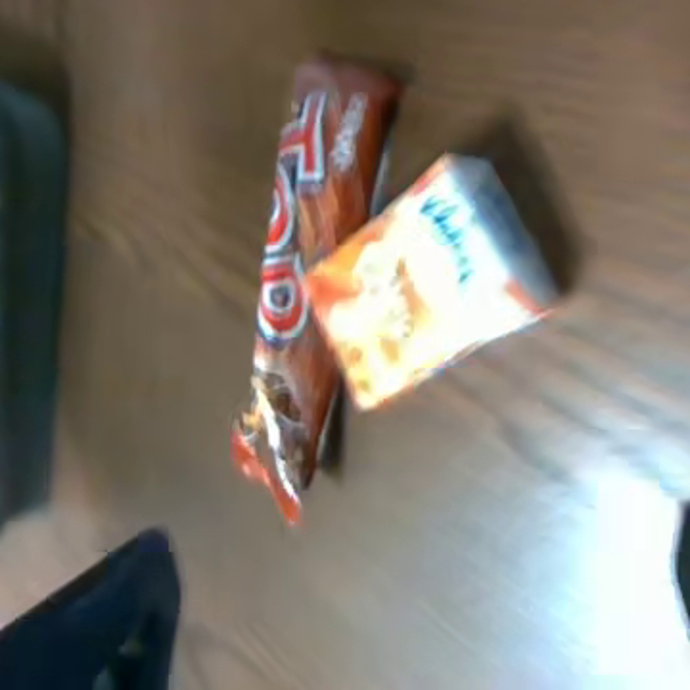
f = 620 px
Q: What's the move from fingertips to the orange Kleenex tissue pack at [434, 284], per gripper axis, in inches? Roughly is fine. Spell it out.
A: Right zero inches, then up zero inches, then forward four inches
